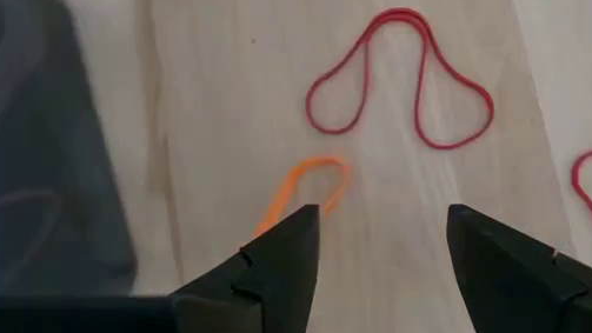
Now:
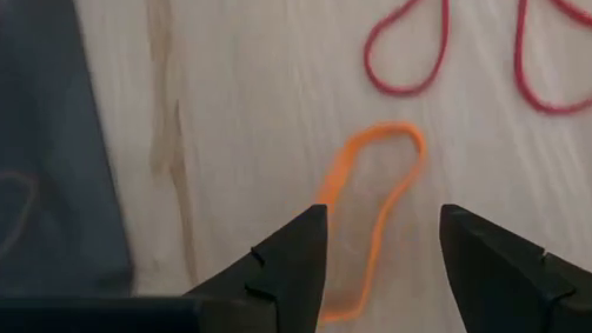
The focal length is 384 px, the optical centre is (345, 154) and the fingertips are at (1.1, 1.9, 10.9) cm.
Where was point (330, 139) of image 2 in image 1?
[278, 168]
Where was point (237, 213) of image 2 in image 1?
[212, 223]
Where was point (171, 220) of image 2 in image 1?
[163, 229]
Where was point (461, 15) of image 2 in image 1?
[377, 74]
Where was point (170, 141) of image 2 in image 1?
[161, 168]
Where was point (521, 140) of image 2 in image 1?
[417, 169]
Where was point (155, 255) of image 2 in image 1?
[152, 255]
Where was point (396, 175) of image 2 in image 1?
[326, 196]
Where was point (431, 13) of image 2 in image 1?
[355, 72]
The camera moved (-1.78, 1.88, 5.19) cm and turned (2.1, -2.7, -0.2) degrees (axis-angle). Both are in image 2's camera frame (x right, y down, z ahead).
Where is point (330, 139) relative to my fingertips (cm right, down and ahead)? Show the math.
Match in image 1: (278, 168)
Lens distortion: small
Corrected for the turn = (278, 168) rotated by (-2.1, 2.7, 0.2) degrees = (296, 182)
Parallax in y = 182 − 139 = 43 px
Pixels from centre = 182 − 154 = 28 px
Depth = (focal length × move down − pixels from centre × move ahead) ÷ parallax = (384 × 1.88 − 28 × 5.19) ÷ 43 = (721.92 − 145.32) ÷ 43 = 576.6 ÷ 43 = 13.4 cm
Right of the camera = (x − centre x) × depth ÷ focal length = (330 − 345) × 13.4 ÷ 384 = -0.5 cm
Down from the camera = (y − centre y) × depth ÷ focal length = (139 − 154) × 13.4 ÷ 384 = -0.5 cm
Offset = (right, down, depth) − fingertips = (-0.5, -0.5, 13.4) − (1.1, 1.9, 10.9) = (-1.6, -2.4, 2.5) cm
If I closed now, would that point be between the fingertips? no
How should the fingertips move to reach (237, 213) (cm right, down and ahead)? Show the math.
Match in image 1: (212, 223)
Lens distortion: small
Corrected for the turn = (212, 223) rotated by (-2.1, 2.7, 0.2) degrees = (231, 236)
Parallax in y = 236 − 213 = 23 px
Pixels from centre = 236 − 154 = 82 px
Depth = (focal length × move down − pixels from centre × move ahead) ÷ parallax = (384 × 1.88 − 82 × 5.19) ÷ 23 = (721.92 − 425.58) ÷ 23 = 296.34 ÷ 23 = 12.9 cm
Right of the camera = (x − centre x) × depth ÷ focal length = (237 − 345) × 12.9 ÷ 384 = -3.6 cm
Down from the camera = (y − centre y) × depth ÷ focal length = (213 − 154) × 12.9 ÷ 384 = 2.0 cm
Offset = (right, down, depth) − fingertips = (-3.6, 2.0, 12.9) − (1.1, 1.9, 10.9) = (-4.7, 0.1, 2.0) cm
If I closed now, would that point be between the fingertips? no
